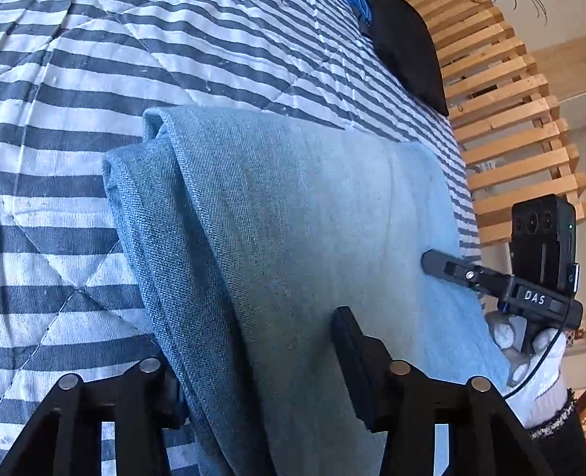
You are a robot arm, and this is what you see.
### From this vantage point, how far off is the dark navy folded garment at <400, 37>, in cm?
Around 30.9 cm.

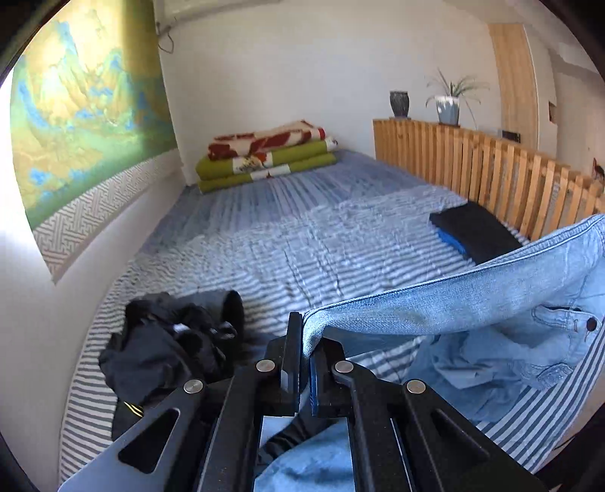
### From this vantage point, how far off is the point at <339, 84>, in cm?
Around 126.7 cm.

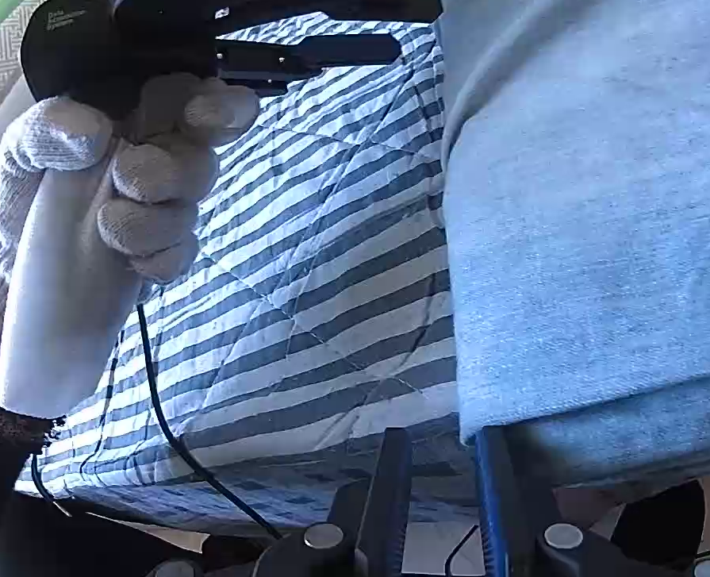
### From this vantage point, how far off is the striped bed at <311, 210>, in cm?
Around 26.2 cm.

